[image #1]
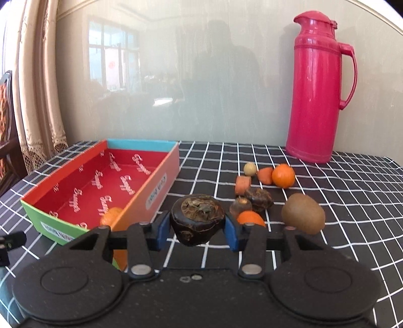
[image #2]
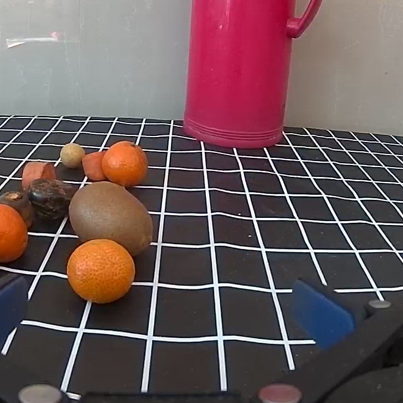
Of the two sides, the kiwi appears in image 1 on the right.
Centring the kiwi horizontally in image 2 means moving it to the right.
